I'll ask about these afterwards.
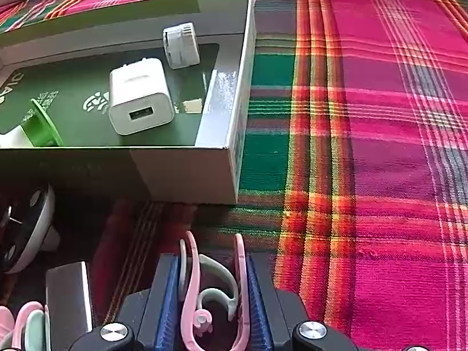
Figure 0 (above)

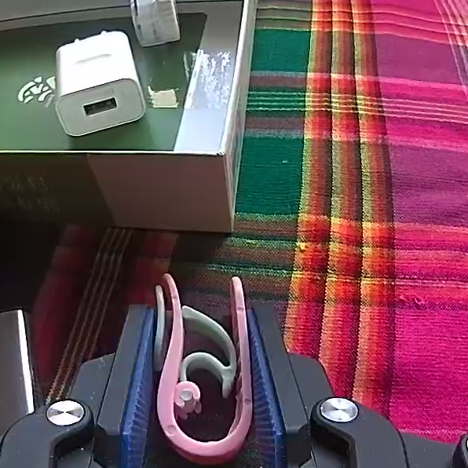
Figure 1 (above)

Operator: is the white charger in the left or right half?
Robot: left
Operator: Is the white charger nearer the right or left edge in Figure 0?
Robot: left
